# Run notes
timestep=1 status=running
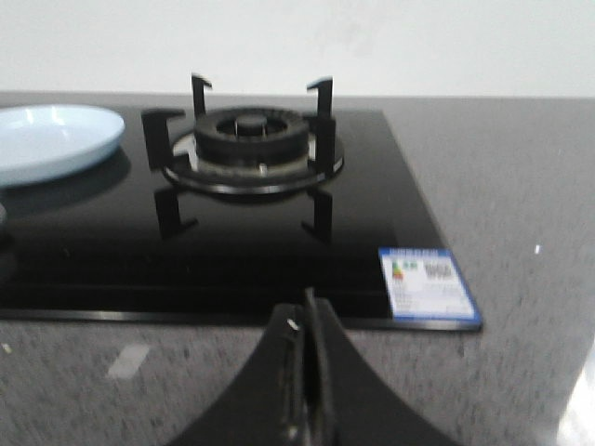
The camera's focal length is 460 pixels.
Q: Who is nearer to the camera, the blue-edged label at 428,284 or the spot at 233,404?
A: spot at 233,404
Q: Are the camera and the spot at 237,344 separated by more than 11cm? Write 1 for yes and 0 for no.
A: 1
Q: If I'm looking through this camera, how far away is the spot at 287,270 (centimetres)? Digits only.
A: 27.9
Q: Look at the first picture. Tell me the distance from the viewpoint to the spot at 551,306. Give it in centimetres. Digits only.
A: 26.4
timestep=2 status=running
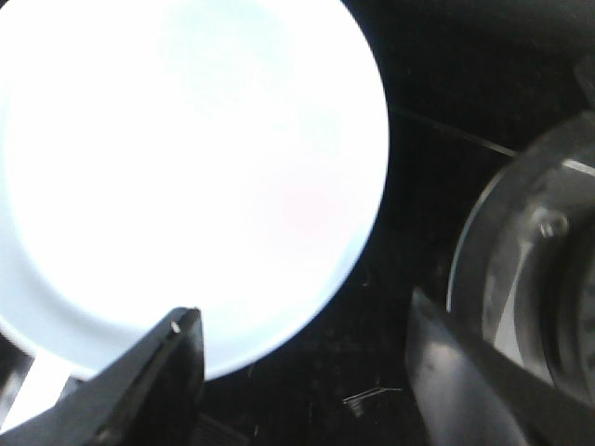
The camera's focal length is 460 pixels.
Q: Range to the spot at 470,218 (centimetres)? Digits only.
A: 18.7
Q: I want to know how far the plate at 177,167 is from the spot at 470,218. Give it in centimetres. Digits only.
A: 12.7
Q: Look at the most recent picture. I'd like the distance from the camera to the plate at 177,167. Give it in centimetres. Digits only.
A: 20.4
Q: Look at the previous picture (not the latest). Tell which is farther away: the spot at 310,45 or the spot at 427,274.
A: spot at 310,45
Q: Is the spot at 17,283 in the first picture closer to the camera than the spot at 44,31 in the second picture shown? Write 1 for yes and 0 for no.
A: 0
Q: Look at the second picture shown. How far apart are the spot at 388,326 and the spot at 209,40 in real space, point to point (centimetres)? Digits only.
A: 14.7
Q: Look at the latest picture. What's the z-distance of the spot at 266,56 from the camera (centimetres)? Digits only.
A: 20.4
